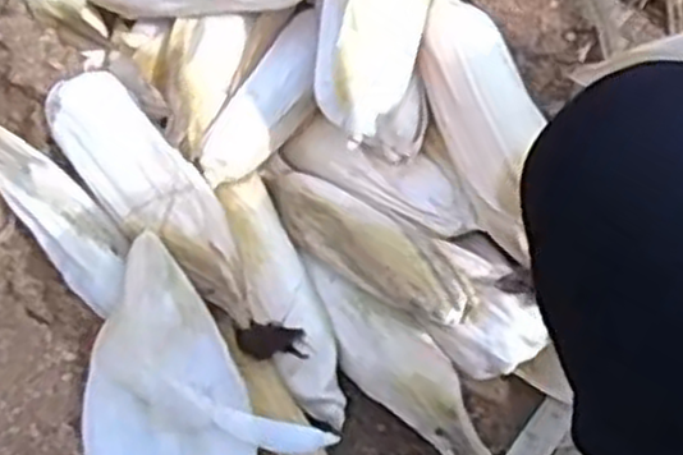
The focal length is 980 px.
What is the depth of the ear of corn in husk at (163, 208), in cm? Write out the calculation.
Edges: (54, 87), (250, 317)
True size ≈ 22.4 cm
Size in pixels = sqrt((250 - 54)^2 + (317 - 87)^2) = 302 px
Distance = focal length * true size / size in pixels = 980 * 22.4 / 302 = 72.7 cm
